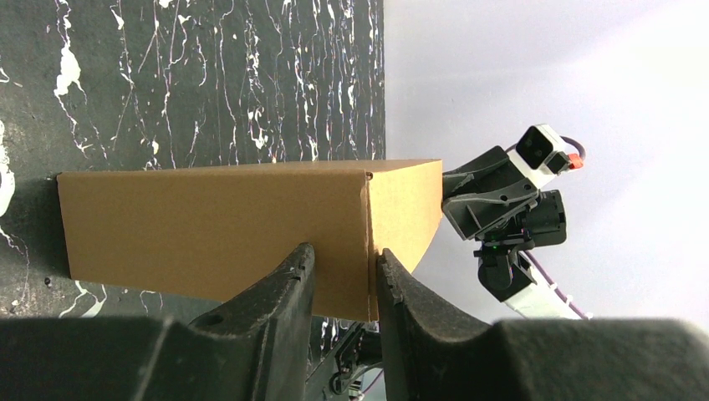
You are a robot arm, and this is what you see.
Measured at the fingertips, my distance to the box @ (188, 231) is 0.078 meters.
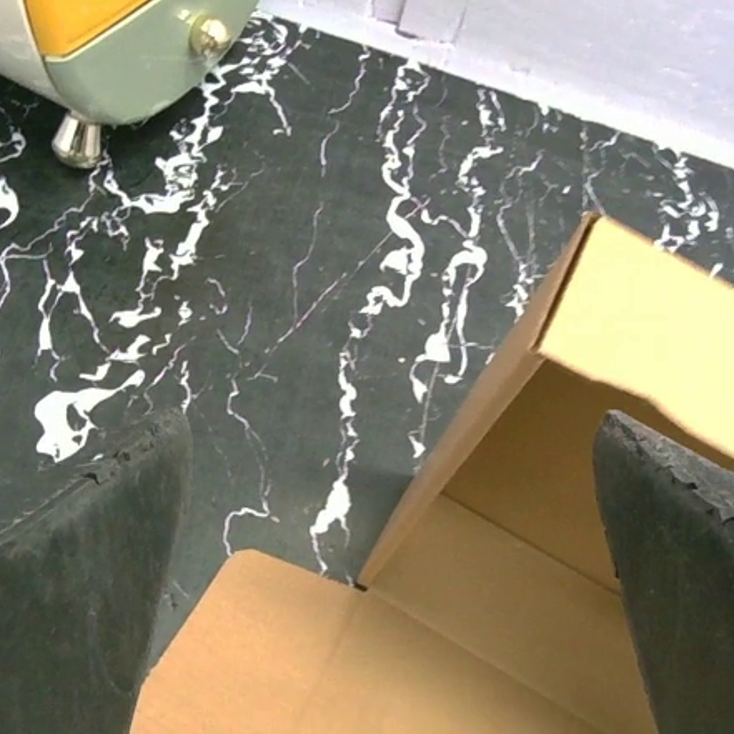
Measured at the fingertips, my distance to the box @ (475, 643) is 0.200 meters.
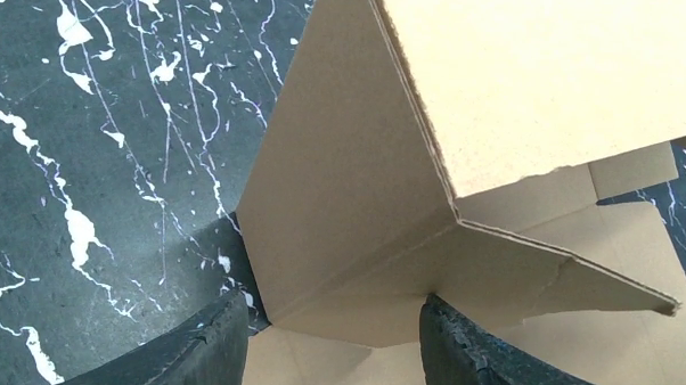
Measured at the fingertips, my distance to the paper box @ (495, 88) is 0.077 meters.
